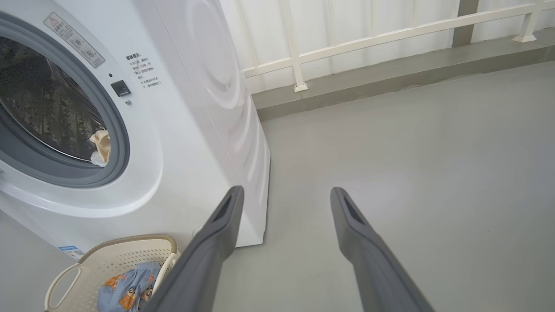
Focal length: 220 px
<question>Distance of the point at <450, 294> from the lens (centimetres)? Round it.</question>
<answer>39 centimetres</answer>
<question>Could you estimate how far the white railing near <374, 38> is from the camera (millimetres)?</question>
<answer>1042 millimetres</answer>
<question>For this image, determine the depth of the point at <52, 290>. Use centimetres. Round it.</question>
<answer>46 centimetres</answer>
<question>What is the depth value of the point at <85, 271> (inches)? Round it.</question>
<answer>21 inches</answer>
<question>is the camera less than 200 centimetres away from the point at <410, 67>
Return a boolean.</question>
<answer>true</answer>
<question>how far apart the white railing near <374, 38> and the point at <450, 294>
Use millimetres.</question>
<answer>1051 millimetres</answer>
